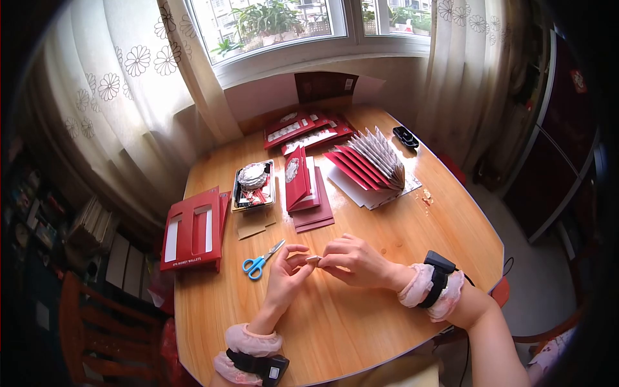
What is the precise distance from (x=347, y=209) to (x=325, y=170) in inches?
5.66

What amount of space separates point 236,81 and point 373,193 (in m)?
0.644

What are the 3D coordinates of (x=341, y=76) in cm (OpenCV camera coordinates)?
(13.2, -43.8, 64.2)

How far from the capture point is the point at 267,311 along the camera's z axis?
0.960 ft

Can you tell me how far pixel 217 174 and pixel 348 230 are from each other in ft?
1.613

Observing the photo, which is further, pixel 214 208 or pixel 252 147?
pixel 252 147

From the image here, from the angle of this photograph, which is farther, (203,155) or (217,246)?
(203,155)

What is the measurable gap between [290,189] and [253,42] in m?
1.067

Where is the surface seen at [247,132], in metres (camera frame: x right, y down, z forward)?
(-0.245, -0.253, 0.779)

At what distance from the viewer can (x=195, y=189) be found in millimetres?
639

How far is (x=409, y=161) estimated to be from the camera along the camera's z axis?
55.6 cm

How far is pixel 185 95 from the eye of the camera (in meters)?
0.579

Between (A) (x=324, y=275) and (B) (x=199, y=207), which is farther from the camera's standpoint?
(B) (x=199, y=207)

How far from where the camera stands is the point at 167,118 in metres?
0.578

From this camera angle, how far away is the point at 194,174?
2.233 feet

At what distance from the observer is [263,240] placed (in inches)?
18.08

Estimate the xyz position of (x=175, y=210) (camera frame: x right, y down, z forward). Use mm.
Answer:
(-393, 53, 502)

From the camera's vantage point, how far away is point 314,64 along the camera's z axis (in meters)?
0.650

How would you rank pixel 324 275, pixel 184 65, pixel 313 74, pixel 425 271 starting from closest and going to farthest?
pixel 425 271, pixel 324 275, pixel 184 65, pixel 313 74

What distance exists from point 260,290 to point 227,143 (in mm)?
627

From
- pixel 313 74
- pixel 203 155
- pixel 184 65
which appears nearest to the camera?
pixel 184 65

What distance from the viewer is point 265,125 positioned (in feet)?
2.497

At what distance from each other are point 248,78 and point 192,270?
68.9 cm
